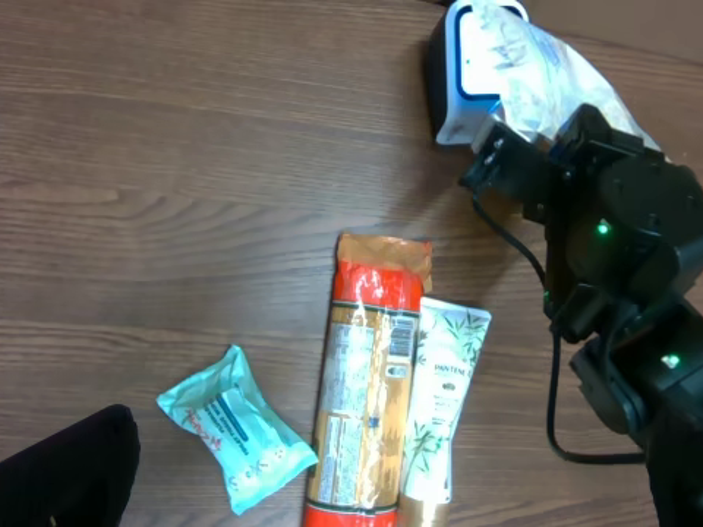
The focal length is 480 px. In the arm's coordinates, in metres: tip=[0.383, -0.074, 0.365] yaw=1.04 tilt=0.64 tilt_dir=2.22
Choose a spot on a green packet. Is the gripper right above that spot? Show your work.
Green packet: at (214, 404)
Where the gripper would land: (274, 348)
Gap right in the image ≈ -0.051 m
Gap up in the image ≈ -0.046 m
Image right, in the arm's axes = (cos(yaw), sin(yaw)) = (cos(1.04), sin(1.04)) = (0.506, 0.862)
Image up, in the arm's axes = (-sin(yaw), cos(yaw)) = (-0.862, 0.506)
Move = gap right × image right + gap up × image up = -0.051 × (0.506, 0.862) + (-0.046) × (-0.862, 0.506) = (0.014, -0.067) m
New position = tip + move = (0.383, -0.074) + (0.014, -0.067) = (0.397, -0.141) m
Distance to move = √(0.014² + (-0.067)²) = 0.068 m
Lined up (within 0.02 m)? 0.068 ≥ 0.02, so no
